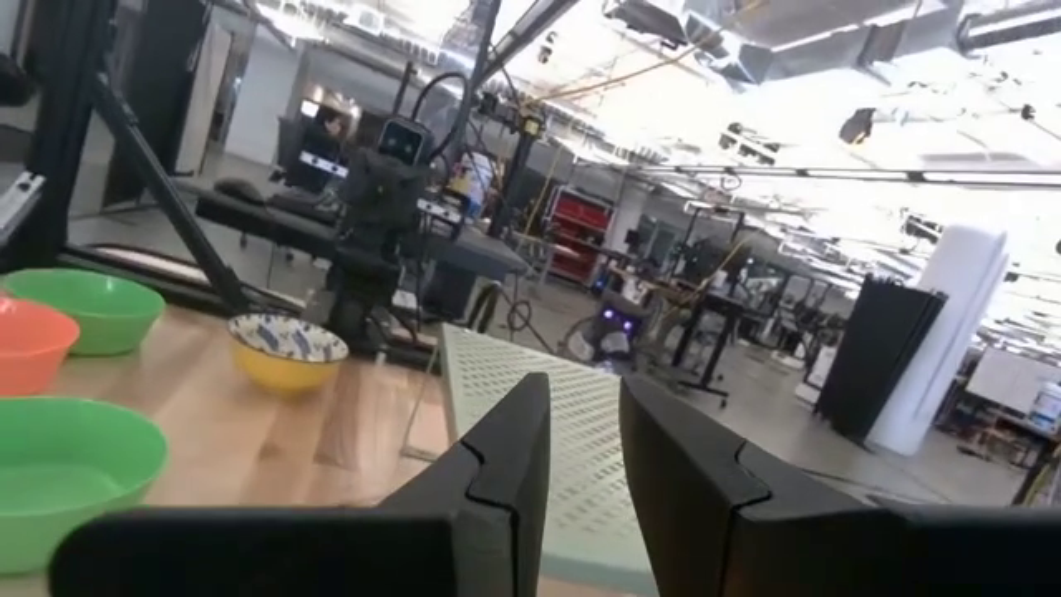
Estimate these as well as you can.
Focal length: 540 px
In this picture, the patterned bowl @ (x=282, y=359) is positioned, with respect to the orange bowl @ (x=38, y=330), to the right.
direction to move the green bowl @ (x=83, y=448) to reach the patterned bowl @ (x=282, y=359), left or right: right
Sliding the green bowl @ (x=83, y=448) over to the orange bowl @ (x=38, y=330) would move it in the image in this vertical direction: up.
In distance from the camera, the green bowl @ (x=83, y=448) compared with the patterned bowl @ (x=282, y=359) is closer.
